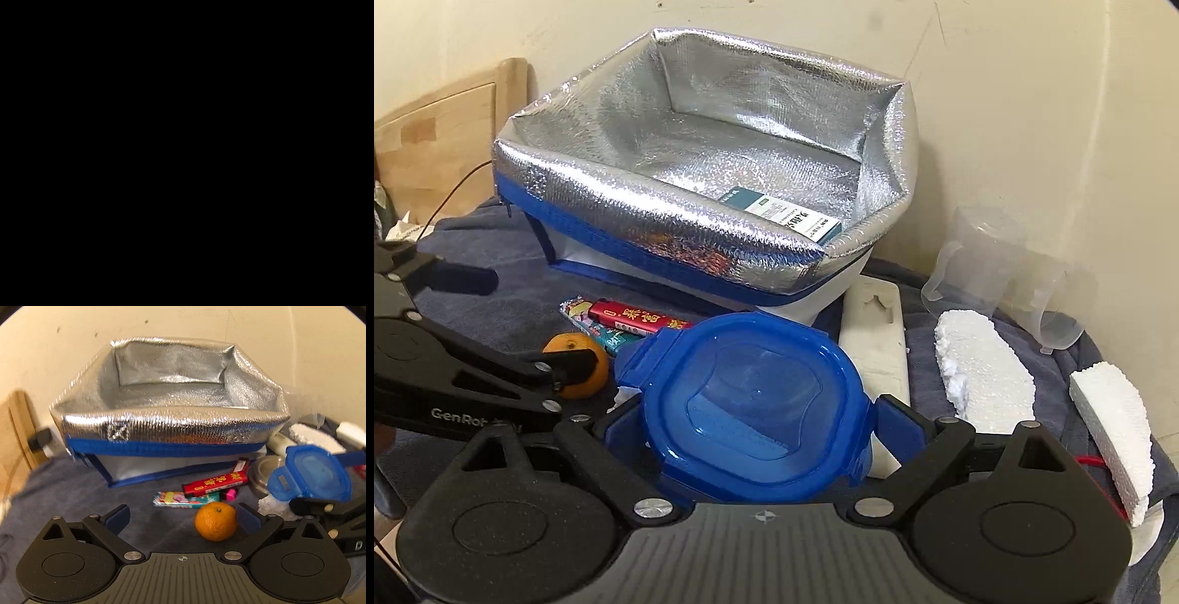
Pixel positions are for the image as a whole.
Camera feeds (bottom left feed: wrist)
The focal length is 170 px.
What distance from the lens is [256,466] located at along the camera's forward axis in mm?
210

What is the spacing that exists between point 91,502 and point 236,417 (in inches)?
8.81

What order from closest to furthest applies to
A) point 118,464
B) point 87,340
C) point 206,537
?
point 206,537 → point 118,464 → point 87,340

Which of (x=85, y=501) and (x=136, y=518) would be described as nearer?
(x=136, y=518)

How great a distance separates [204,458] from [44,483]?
0.316m

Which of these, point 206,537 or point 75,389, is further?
point 75,389

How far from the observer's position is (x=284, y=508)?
0.425 feet

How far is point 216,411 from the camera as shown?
16.8 cm

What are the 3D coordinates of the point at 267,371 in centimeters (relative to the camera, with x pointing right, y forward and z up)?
(23.6, 38.8, 25.8)

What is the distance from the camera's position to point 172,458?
23.0cm

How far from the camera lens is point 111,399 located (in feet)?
0.947

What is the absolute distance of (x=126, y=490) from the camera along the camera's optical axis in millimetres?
234

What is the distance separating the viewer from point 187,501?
193mm

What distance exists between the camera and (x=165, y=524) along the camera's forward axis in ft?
0.591

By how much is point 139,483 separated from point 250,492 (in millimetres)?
154

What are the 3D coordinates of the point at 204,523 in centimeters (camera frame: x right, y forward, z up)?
(1.9, 14.8, -5.4)

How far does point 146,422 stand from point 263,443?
0.463ft
